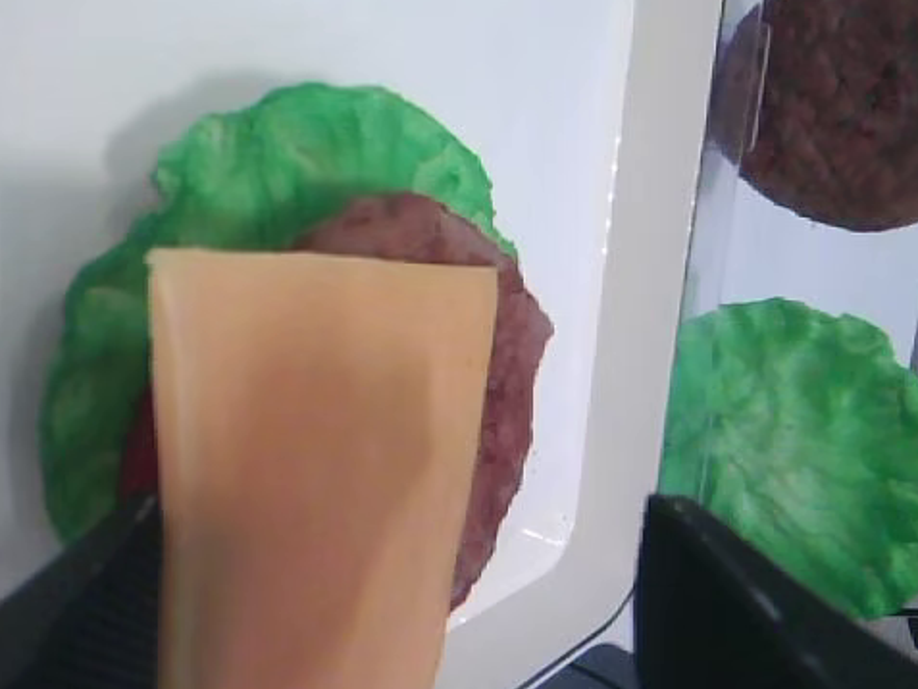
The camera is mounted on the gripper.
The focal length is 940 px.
In gripper-forward terms, how far away is the patty at (893, 56) from the tips?
(A) 15 inches
(B) 8 inches
(C) 22 inches
(D) 11 inches
B
To get the tool pointing straight at the patty at (893, 56), which way do I go and by how much?
(A) 6 inches to the left / 1 inch up
(B) 6 inches to the left / 1 inch down
(C) 6 inches to the right / 1 inch down
(D) 6 inches to the right / 1 inch up
D
How far back from the lens is the cheese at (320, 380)?
(A) 55 inches
(B) 25 inches
(C) 12 inches
(D) 5 inches
D
The cheese: left or right of the hand?
(A) left
(B) right
A
